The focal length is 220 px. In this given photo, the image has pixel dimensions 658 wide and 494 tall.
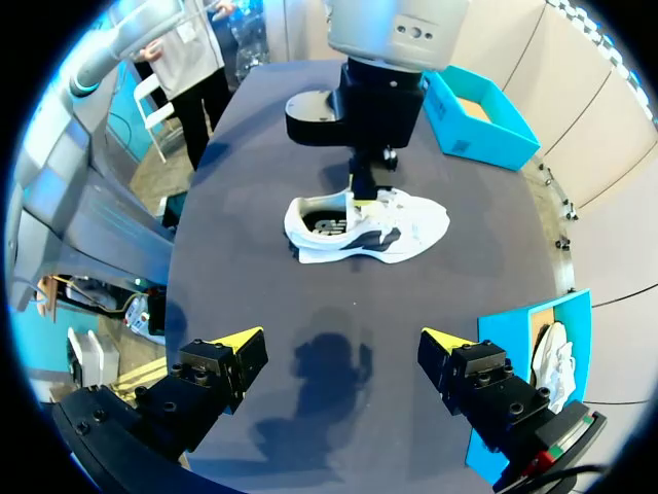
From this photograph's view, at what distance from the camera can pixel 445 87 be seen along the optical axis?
1.284 ft

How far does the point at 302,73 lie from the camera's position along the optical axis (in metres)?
0.594

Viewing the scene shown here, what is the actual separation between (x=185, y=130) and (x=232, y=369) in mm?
1281

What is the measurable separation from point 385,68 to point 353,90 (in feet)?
0.100

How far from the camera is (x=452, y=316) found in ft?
1.181

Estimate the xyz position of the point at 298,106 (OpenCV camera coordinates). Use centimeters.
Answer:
(-4.0, -13.2, 16.0)

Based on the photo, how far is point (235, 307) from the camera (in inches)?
13.77

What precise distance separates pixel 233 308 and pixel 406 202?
35.2 centimetres

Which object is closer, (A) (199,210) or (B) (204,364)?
(B) (204,364)

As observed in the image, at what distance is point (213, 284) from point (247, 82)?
760 millimetres

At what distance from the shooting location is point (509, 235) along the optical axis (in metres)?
0.420

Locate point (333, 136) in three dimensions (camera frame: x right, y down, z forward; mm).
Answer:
(-8, -98, 163)

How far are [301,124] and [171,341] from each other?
46.2 centimetres

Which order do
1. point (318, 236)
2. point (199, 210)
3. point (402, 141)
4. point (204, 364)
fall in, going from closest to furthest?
point (204, 364) < point (402, 141) < point (318, 236) < point (199, 210)

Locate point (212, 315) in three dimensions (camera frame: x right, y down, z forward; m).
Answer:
(-0.246, 0.116, 0.341)

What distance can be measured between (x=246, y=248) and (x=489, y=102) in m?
0.941

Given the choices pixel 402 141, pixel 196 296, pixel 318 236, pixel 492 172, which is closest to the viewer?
pixel 402 141

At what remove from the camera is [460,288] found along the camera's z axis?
1.235 feet

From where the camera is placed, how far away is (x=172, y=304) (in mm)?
339

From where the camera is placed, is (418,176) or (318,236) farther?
(418,176)

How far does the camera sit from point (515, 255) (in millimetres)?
404

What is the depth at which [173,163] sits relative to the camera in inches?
54.29

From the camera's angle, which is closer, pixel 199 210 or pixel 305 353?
pixel 305 353
